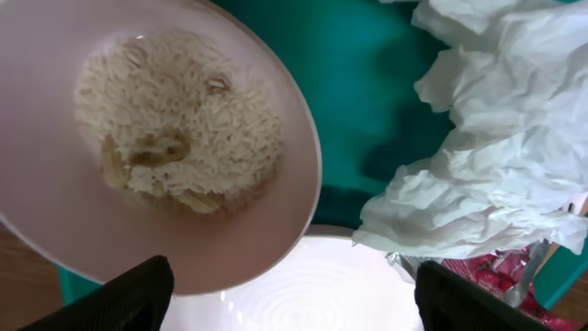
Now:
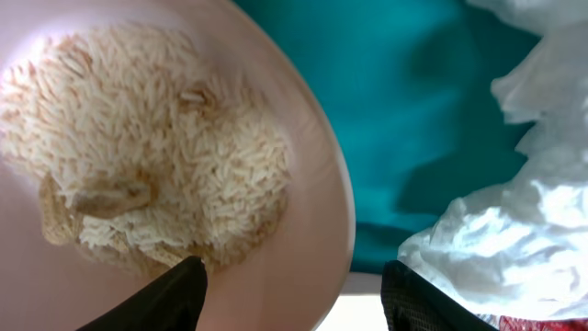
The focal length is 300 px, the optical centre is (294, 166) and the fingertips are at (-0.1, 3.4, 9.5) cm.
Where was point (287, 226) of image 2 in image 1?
[279, 184]
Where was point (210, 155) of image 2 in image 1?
[227, 127]
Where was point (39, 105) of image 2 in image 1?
[106, 85]
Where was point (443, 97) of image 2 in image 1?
[394, 92]
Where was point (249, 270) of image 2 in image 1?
[250, 218]
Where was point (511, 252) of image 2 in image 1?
[437, 203]
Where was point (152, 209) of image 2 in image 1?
[184, 163]
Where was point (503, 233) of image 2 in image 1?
[431, 189]
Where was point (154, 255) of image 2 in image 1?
[182, 198]
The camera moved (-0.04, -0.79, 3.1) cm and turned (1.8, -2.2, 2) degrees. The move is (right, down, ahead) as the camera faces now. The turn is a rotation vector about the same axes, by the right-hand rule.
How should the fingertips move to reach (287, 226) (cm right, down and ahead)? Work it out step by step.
Same point in image 1: (279, 184)
Lens distortion: small
Corrected for the turn = (279, 184) rotated by (-1.8, 2.2, -2) degrees = (291, 194)
Shift in y = 194 - 226 = -32 px
Pixels from centre = 194 - 166 = 28 px
Depth = (focal length × move down - pixels from centre × move ahead) / shift = (300 × (-0.79) - 28 × 3.1) / (-32) = (-237 - 86.8) / (-32) = -323.8 / (-32) = 10.1 cm
Right of the camera = (x - centre x) × depth / focal length = (287 - 294) × 10.1 / 300 = -0.2 cm
Down from the camera = (y - centre y) × depth / focal length = (226 - 166) × 10.1 / 300 = 2.0 cm
From the fingertips = (right, down, depth) - fingertips = (-0.2, 2.0, 10.1) - (-0.1, 3.4, 9.5) = (-0.1, -1.4, 0.6) cm
Between the fingers? maybe
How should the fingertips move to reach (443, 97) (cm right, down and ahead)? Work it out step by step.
Same point in image 1: (394, 92)
Lens distortion: small
Corrected for the turn = (394, 92) rotated by (-1.8, 2.2, -2) degrees = (404, 97)
Shift in x = 404 - 443 = -39 px
Pixels from centre = 404 - 294 = 110 px
Depth = (focal length × move right - pixels from centre × move ahead) / shift = (300 × (-0.04) - 110 × 3.1) / (-39) = (-12 - 341) / (-39) = -353 / (-39) = 9.1 cm
Right of the camera = (x - centre x) × depth / focal length = (443 - 294) × 9.1 / 300 = 4.5 cm
Down from the camera = (y - centre y) × depth / focal length = (97 - 166) × 9.1 / 300 = -2.1 cm
From the fingertips = (right, down, depth) - fingertips = (4.5, -2.1, 9.1) - (-0.1, 3.4, 9.5) = (4.6, -5.5, -0.4) cm
Between the fingers? no
